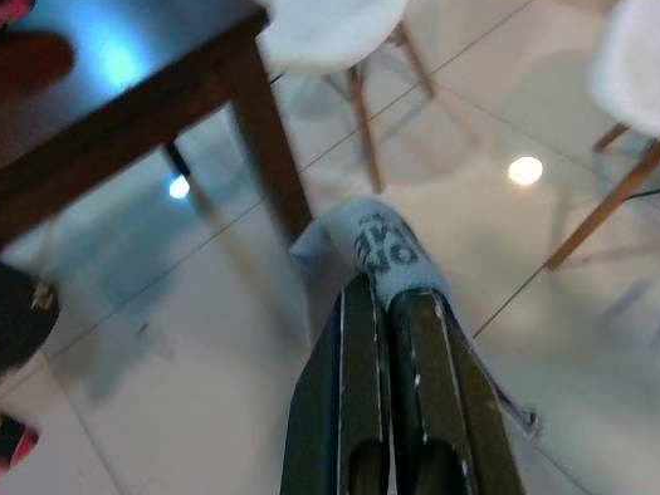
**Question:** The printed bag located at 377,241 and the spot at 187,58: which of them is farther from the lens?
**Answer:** The spot at 187,58

